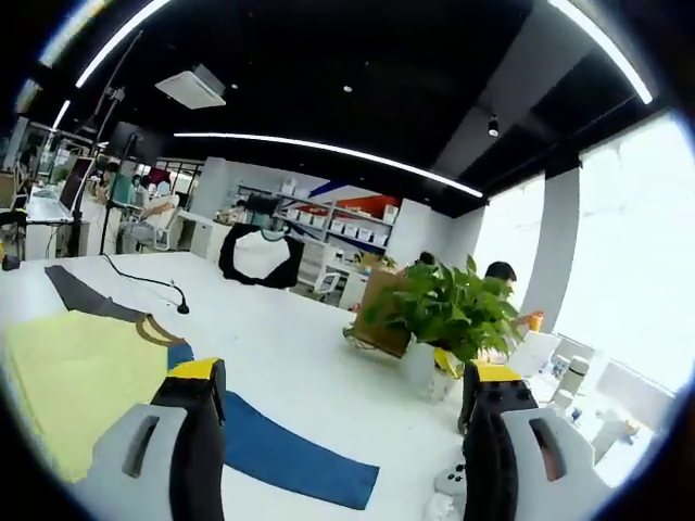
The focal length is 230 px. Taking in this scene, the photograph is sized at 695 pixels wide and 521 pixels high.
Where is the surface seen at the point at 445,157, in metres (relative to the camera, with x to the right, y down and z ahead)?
(1.523, -1.542, 2.986)

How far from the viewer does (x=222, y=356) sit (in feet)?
1.324

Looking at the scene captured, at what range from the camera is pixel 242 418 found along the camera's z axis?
26.1cm

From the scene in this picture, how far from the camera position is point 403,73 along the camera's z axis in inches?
65.80

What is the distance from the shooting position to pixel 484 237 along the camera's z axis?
3.399 m

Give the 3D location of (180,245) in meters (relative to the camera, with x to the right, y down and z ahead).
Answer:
(-3.124, -0.266, 3.552)

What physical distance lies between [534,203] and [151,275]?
354.2 cm

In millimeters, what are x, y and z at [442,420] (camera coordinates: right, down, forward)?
(213, 352, 377)

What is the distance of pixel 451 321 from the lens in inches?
18.15

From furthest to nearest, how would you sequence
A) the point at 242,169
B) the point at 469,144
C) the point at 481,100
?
the point at 242,169 > the point at 469,144 > the point at 481,100

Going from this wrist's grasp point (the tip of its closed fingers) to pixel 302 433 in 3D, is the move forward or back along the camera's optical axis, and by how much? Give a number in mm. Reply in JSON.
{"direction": "forward", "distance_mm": 152}

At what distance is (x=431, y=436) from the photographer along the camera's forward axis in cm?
32.1

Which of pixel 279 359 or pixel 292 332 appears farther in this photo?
pixel 292 332

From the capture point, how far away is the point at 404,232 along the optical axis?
500.4 cm

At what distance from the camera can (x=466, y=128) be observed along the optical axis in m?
2.069

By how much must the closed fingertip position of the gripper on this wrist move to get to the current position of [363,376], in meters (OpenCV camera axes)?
(0.034, 0.236, 0.393)

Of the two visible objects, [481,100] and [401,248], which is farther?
[401,248]

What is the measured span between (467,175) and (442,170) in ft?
1.465

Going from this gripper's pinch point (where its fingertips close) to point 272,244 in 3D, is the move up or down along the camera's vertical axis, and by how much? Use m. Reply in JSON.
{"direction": "up", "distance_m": 0.137}

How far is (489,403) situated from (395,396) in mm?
477

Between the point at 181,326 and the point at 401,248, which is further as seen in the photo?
the point at 401,248

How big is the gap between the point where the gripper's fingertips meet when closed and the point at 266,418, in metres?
0.284

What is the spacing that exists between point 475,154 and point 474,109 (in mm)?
984

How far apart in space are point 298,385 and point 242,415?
154mm

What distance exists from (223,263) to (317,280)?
1.456 metres

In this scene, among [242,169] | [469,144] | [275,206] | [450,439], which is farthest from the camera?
[242,169]

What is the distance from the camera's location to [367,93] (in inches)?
87.53
